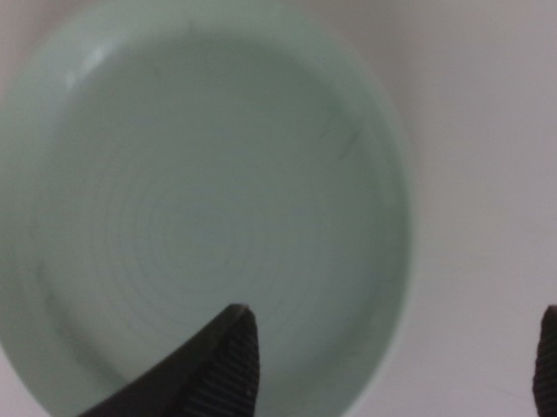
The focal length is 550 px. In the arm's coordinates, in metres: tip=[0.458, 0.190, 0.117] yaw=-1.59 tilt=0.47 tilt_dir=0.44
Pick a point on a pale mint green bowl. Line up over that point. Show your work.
Pale mint green bowl: pixel (196, 210)
Spot straight below the gripper: (437, 301)
Offset right in the image ~ -0.096 m
Offset up in the image ~ 0.035 m
Image right, in the arm's axes = (cos(yaw), sin(yaw)) = (cos(-1.59), sin(-1.59)) = (-0.019, -1.000)
Image up, in the arm's axes = (-sin(yaw), cos(yaw)) = (1.000, -0.019)
Move = offset right * image right + offset up * image up = -0.096 * (-0.019, -1.000) + 0.035 * (1.000, -0.019) = (0.037, 0.095) m
Goal = tip + move = (0.458, 0.190) + (0.037, 0.095) = (0.495, 0.285) m
Length of the move = sqrt(0.037**2 + 0.095**2) = 0.102 m
Lined up to begin with (within 0.02 m)? 0.102 >= 0.02, so no
